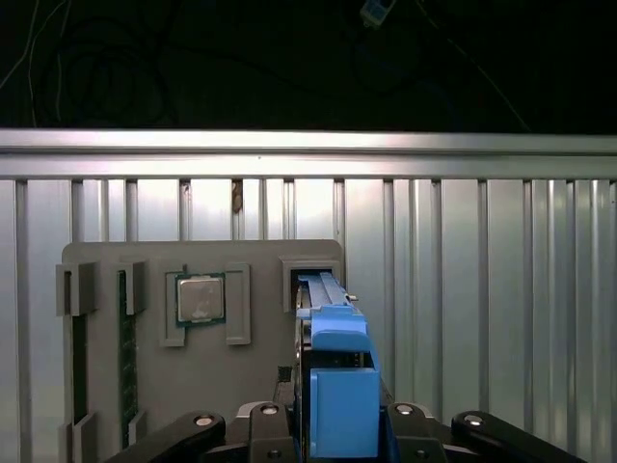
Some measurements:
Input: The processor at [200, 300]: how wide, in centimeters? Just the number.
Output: 3.4
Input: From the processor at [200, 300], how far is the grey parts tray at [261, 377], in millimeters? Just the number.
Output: 76
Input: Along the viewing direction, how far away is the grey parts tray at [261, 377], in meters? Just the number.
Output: 0.289
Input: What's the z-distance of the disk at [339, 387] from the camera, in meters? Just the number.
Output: 0.112
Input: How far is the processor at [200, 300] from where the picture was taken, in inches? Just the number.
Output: 10.9
